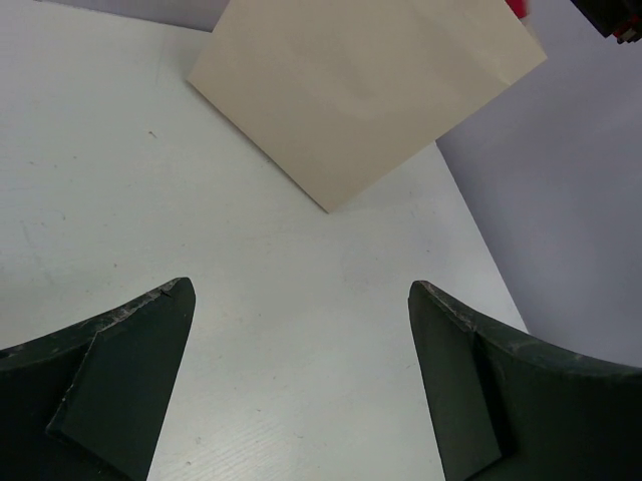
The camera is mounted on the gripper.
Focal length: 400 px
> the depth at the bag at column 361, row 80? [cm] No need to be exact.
approx. 42 centimetres
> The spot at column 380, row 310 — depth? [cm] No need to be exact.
approx. 55 centimetres
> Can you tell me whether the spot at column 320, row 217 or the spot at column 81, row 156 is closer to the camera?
the spot at column 81, row 156
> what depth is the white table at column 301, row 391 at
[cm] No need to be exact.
approx. 44 centimetres
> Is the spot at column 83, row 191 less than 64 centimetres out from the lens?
yep
